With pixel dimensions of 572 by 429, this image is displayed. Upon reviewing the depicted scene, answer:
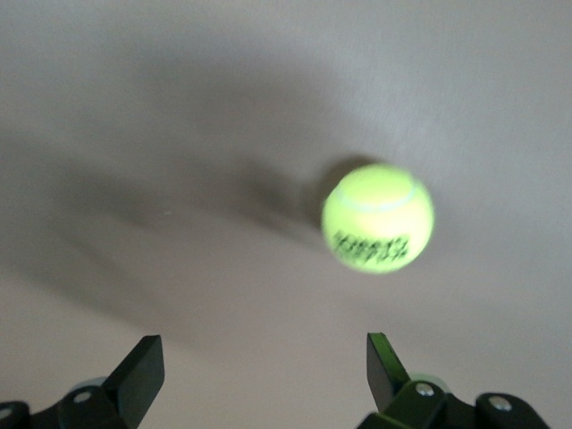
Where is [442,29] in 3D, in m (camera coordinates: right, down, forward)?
(0.094, -0.113, 0.208)

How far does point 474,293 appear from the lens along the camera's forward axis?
10.39 inches

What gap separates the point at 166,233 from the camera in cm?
26.1

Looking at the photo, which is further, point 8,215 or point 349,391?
point 349,391

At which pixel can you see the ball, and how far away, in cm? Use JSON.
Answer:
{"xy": [377, 217], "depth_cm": 18.9}

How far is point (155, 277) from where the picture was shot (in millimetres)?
273

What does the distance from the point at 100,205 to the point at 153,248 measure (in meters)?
0.05

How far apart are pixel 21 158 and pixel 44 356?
17.8 centimetres

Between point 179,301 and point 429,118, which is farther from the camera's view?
point 179,301

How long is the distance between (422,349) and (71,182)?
30.3 cm

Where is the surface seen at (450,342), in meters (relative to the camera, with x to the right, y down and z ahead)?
(0.132, 0.103, 0.279)

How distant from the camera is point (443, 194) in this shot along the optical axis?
0.24 m

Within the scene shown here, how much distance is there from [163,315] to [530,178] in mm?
293

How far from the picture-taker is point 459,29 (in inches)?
8.18

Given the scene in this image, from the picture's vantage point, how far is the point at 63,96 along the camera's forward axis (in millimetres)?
232

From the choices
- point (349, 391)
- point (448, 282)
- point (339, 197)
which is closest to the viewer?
point (339, 197)

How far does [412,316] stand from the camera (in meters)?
0.27

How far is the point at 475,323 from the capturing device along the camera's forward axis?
0.27 metres
